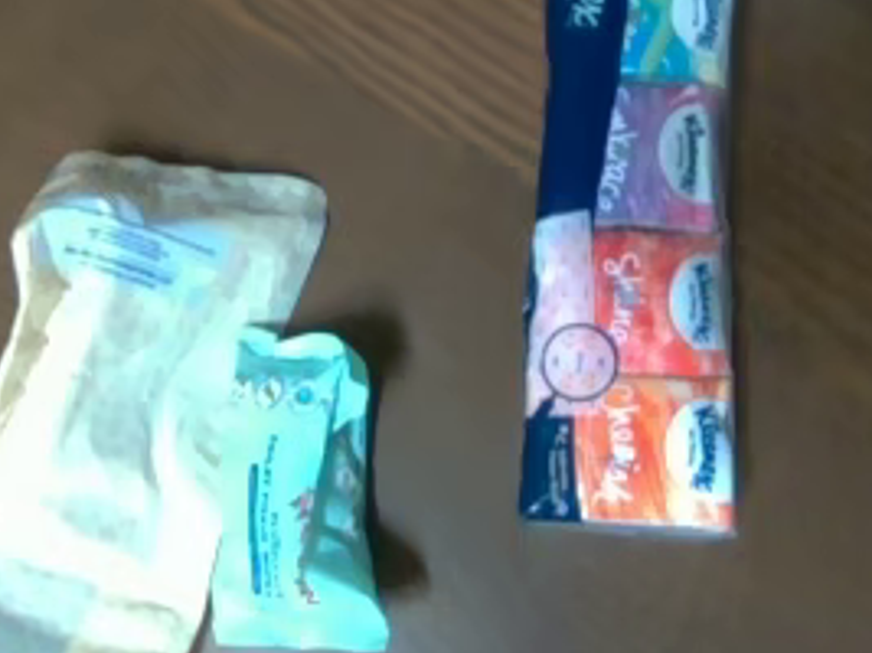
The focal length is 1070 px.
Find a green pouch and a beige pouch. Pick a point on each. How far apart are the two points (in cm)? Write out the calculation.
Green pouch: at (298, 602), depth ≈ 39.0 cm
Beige pouch: at (14, 524), depth ≈ 42.0 cm
Difference across the image ≈ 11.7 cm
Depth difference = 42.0 - 39.0 = 3.0 cm
Total distance = √(difference across the image² + depth difference²) = √(11.7² + 3.0²) = 12.1 cm
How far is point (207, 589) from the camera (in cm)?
43.8
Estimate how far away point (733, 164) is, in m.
0.444
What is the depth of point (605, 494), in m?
0.371
